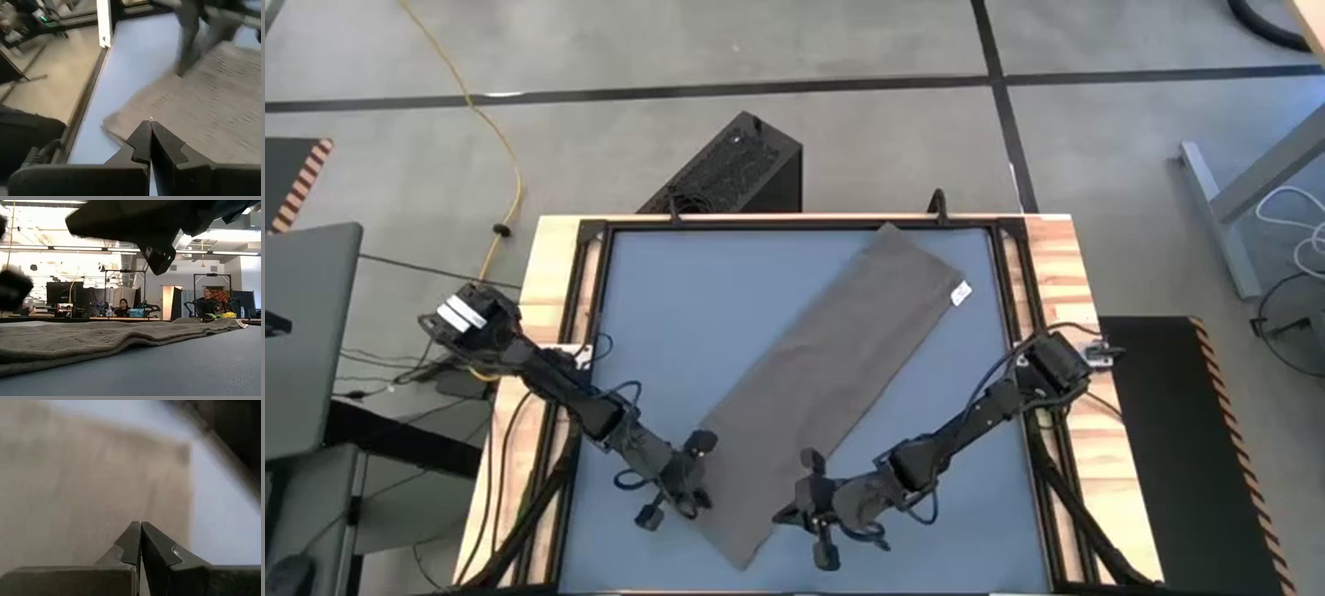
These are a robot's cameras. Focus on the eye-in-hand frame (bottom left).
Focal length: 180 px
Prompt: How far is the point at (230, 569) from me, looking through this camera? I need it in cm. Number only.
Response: 3.6

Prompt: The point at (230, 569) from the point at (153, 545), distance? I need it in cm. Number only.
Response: 4.1

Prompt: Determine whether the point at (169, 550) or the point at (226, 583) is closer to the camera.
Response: point at (226, 583)

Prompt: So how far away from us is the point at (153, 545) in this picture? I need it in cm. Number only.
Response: 7.5

